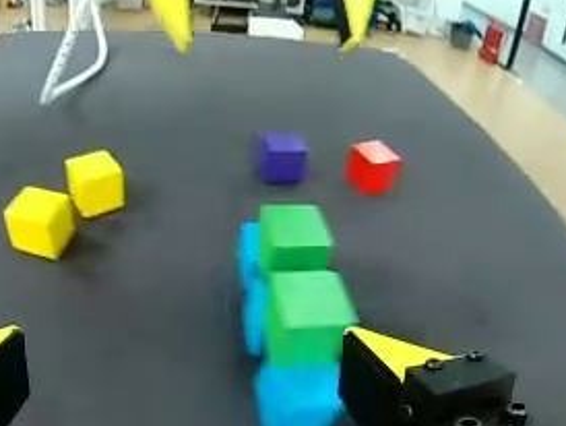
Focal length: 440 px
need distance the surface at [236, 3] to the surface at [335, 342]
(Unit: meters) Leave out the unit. 3.708
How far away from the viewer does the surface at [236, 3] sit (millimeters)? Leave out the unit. 3386
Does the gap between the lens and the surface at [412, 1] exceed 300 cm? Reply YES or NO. YES
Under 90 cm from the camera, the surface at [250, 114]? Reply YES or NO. YES
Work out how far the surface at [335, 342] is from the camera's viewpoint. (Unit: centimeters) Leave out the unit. 17.7
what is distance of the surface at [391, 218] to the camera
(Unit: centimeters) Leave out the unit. 33.4
